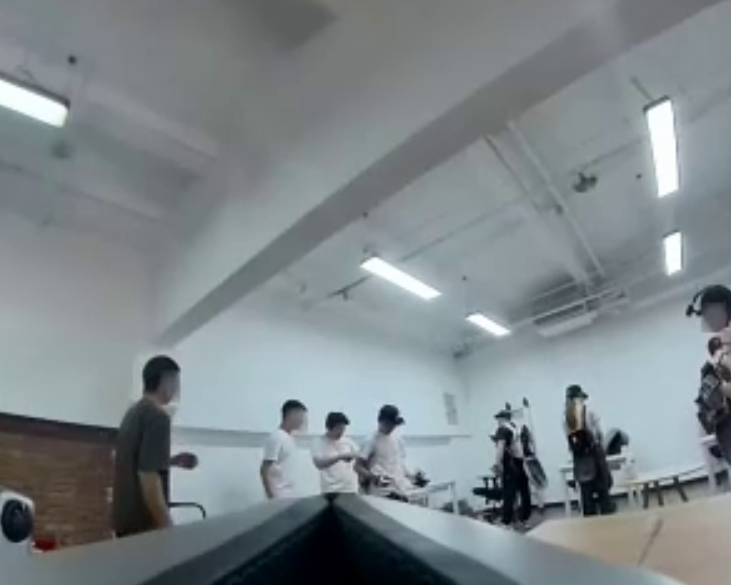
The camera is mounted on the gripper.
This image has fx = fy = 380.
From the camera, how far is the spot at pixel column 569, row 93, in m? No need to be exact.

2.49 m

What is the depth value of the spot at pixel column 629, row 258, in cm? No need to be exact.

445 cm

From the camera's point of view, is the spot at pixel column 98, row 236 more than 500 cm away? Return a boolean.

false

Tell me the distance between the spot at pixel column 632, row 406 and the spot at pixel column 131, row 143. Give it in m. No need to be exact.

5.77 m

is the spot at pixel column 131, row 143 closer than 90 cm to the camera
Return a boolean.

false

